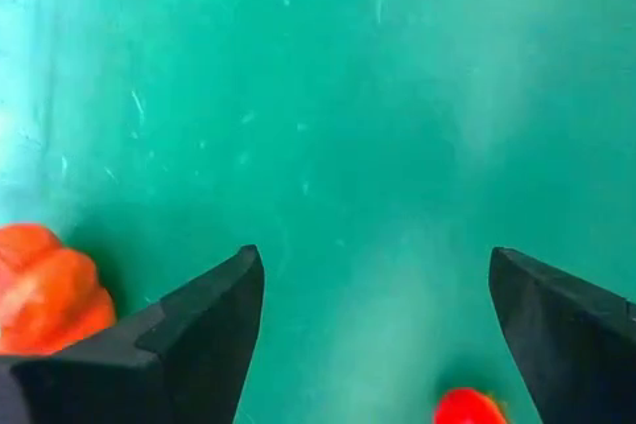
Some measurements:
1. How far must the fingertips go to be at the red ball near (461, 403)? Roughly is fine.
Around 10 centimeters, I'd say.
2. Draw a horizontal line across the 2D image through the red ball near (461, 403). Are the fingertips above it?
Yes.
